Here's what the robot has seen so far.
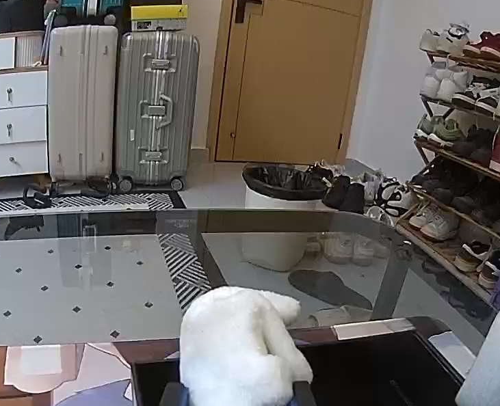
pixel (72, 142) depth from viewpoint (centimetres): 181.2
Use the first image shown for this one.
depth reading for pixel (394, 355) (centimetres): 23.8
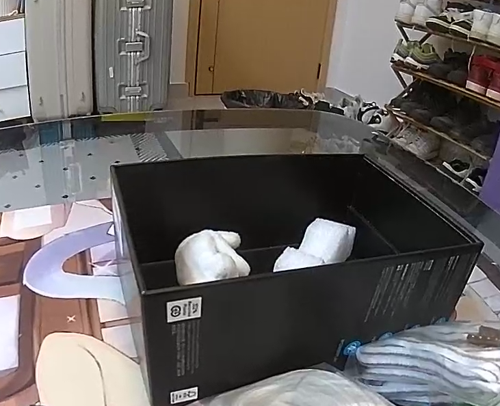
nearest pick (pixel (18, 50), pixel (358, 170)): pixel (358, 170)
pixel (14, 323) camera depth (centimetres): 20.7
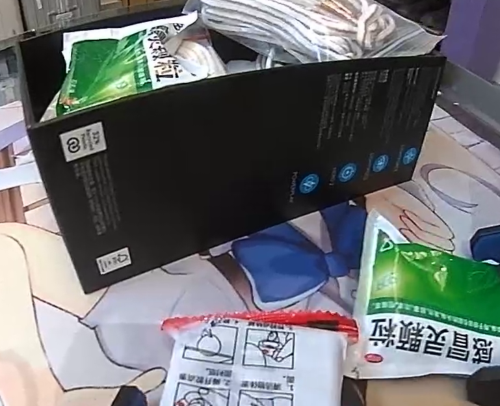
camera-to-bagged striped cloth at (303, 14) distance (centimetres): 17.7
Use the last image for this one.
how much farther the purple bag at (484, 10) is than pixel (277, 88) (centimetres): 102.6
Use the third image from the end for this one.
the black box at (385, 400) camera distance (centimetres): 24.4
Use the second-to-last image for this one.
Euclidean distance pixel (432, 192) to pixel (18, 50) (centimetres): 183.8
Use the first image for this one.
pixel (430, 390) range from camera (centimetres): 21.6
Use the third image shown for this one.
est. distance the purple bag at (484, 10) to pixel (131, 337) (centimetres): 152.0
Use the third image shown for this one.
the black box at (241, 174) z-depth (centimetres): 15.8
